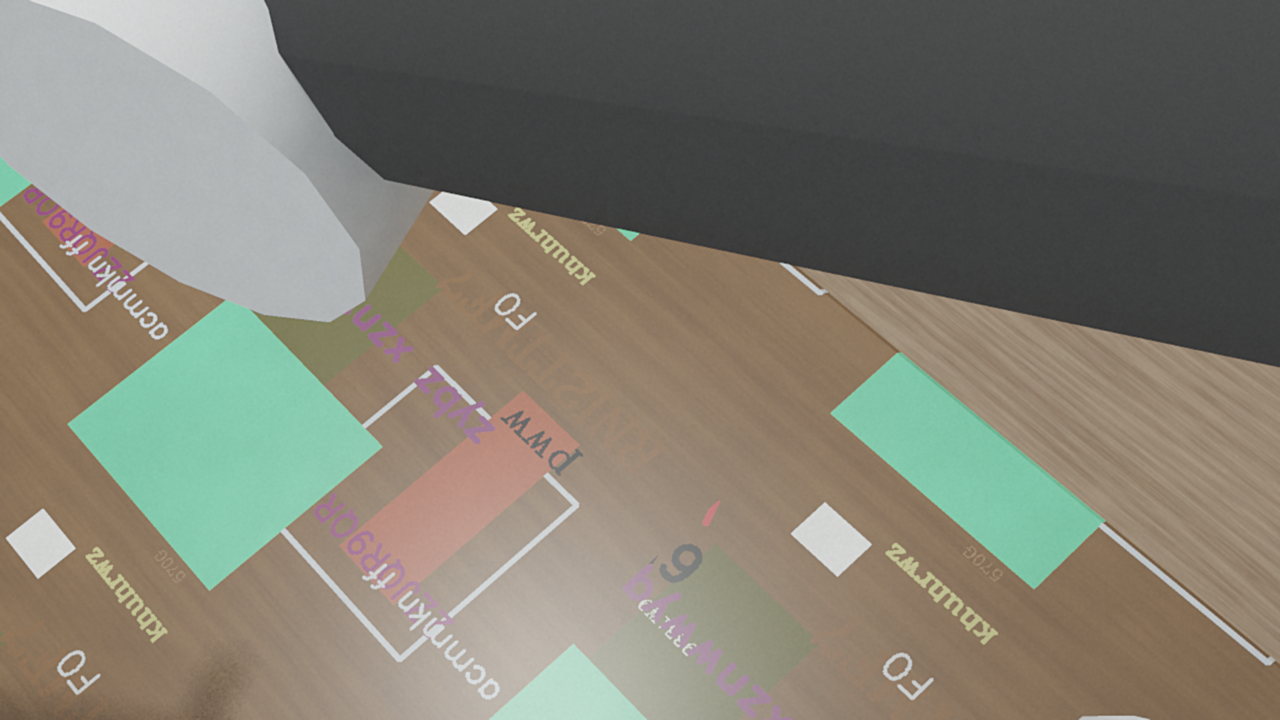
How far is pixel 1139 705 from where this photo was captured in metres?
0.547

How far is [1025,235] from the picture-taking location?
16.8 centimetres

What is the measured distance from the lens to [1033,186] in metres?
0.163

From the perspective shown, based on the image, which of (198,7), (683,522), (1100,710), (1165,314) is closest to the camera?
(1165,314)

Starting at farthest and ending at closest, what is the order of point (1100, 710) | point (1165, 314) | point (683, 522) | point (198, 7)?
point (683, 522) > point (1100, 710) > point (198, 7) > point (1165, 314)

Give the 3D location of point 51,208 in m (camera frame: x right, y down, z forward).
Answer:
(-0.227, -0.058, 0.694)

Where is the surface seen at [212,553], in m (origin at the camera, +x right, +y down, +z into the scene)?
(-0.145, 0.066, 0.612)

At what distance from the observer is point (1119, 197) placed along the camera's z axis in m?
0.157

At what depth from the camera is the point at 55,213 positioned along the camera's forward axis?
692 millimetres

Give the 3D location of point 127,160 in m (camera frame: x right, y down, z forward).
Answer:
(-0.075, -0.029, 0.264)

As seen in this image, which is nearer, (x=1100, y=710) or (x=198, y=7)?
(x=198, y=7)

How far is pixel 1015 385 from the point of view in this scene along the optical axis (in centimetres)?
138.6

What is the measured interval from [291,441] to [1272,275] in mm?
510

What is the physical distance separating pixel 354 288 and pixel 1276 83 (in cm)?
15.4

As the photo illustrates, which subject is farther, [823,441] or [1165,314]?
[823,441]

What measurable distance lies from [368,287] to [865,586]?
13.39 inches

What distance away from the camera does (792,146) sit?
0.182 metres

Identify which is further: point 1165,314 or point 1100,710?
point 1100,710

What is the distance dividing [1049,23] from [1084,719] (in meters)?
0.290

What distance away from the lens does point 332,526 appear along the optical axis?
0.611 m

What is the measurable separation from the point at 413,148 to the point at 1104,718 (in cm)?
24.9

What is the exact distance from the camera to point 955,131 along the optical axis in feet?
0.546

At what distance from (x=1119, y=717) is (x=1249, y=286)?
273mm
